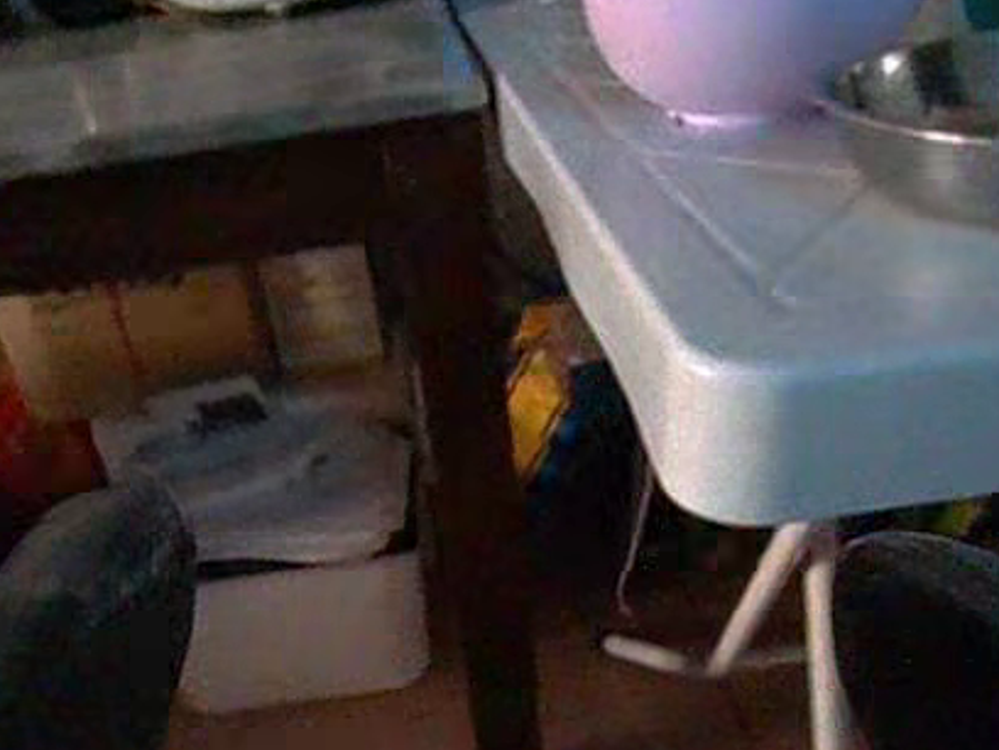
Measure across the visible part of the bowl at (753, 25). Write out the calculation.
True size: about 12.1 cm
Opposite edges: (601, 47), (918, 3)
Size in pixels = sqrt((918 - 601)^2 + (47 - 3)^2) = 320 px
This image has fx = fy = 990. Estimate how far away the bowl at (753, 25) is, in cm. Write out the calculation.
Depth = focal length * true size / size in pixels = 990 * 12.1 / 320 = 37.4 cm
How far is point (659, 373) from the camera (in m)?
0.250
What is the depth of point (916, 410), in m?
0.221
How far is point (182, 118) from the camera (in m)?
0.586
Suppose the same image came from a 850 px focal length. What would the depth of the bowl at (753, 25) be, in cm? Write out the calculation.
Depth = focal length * true size / size in pixels = 850 * 12.1 / 320 = 32.1 cm
